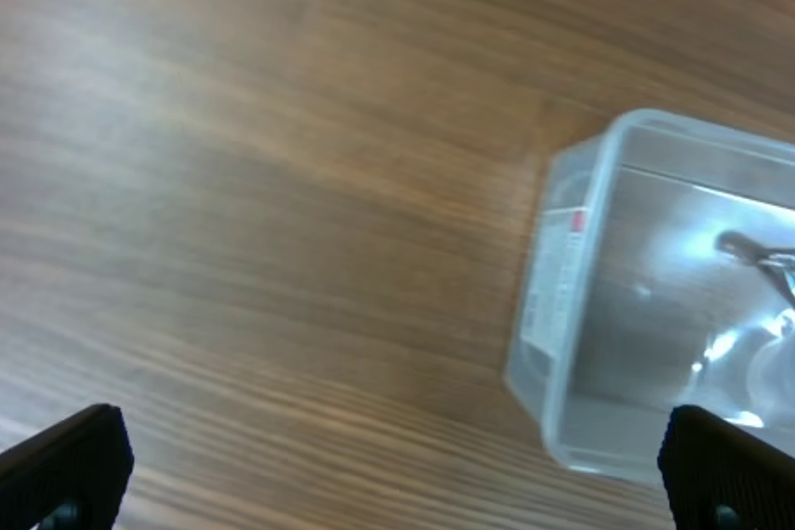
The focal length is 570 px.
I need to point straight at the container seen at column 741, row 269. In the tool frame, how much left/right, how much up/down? right 9.5 in; down 4.9 in
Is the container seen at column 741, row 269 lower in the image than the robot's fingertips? no
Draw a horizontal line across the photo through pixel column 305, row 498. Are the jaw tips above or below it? above
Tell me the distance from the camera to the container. 15.7 in
